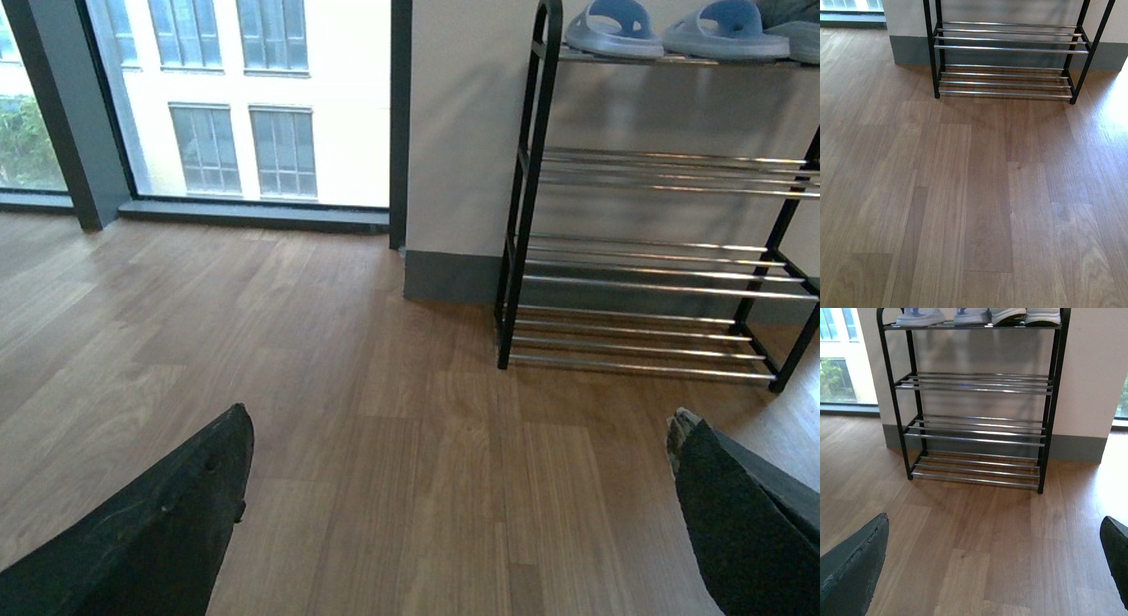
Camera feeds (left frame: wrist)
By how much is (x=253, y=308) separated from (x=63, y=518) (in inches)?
21.30

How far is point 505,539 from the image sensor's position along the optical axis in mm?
640

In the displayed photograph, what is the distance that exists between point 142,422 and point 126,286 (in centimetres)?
52.1

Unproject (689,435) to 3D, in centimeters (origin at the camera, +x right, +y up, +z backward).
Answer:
(5.0, -2.1, -9.0)

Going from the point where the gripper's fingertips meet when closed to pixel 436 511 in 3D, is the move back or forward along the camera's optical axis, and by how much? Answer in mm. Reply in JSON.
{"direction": "forward", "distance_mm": 573}

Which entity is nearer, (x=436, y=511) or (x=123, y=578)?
(x=123, y=578)

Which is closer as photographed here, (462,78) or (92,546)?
(92,546)

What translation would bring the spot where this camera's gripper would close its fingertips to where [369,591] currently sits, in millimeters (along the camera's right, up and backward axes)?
(-54, -296, -481)

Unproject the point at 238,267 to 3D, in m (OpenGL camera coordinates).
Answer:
(-0.427, 0.119, -1.280)

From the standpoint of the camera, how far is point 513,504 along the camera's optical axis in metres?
0.684

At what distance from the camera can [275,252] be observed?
1.359 metres

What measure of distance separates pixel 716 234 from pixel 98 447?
1.142m

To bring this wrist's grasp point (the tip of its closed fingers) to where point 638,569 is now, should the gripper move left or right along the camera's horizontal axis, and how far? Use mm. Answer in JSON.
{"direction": "right", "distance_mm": 266}

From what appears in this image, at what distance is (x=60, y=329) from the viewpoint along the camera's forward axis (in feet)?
3.361

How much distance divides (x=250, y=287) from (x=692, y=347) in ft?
3.109

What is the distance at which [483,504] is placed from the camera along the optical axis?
684mm

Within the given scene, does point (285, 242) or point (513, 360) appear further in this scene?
point (285, 242)

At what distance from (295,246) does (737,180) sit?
101.4 cm

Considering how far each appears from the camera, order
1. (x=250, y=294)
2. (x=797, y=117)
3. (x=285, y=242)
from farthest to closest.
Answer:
(x=285, y=242)
(x=250, y=294)
(x=797, y=117)

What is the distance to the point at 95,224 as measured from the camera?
1.452 metres

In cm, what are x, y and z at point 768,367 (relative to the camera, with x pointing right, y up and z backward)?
(64.3, -9.4, -90.8)

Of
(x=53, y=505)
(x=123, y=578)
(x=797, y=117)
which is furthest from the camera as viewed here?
(x=797, y=117)

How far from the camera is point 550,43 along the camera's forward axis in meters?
0.633

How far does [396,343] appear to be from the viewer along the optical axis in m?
0.995

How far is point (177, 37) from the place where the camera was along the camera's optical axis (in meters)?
1.374

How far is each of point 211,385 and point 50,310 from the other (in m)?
0.492

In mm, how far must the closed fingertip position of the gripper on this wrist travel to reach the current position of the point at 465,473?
660
